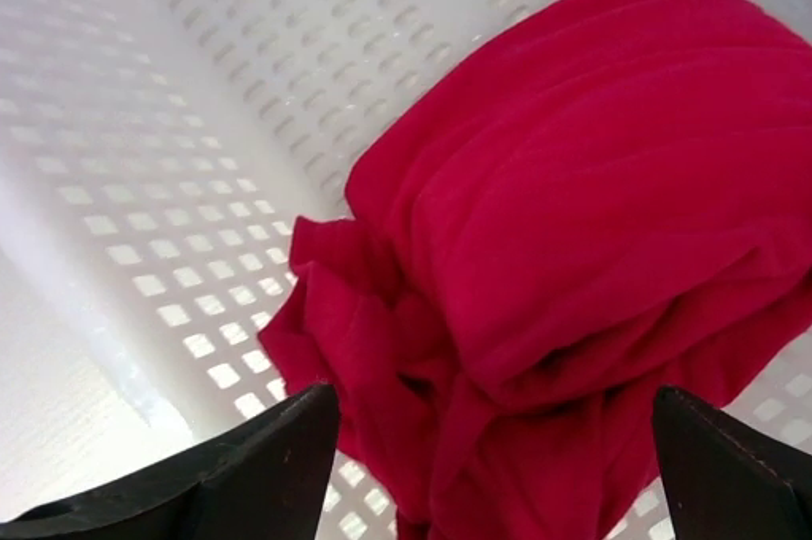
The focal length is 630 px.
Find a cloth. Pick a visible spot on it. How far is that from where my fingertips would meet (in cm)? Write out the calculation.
Where the fingertips would meet: at (491, 399), depth ~ 14.9 cm
Cloth: at (644, 186), depth ~ 17.0 cm
Ahead = object depth - fingertip depth = 17.0 - 14.9 = 2.1 cm
Right of the fingertips ~ 4.1 cm
Down from the fingertips ~ -5.5 cm
Total distance = sqrt(ahead**2 + right**2 + down**2) = sqrt(2.1**2 + 4.1**2 + (-5.5)**2) = 7.2 cm
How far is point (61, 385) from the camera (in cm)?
26.6
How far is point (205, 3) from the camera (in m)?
0.241
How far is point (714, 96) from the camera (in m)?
0.179
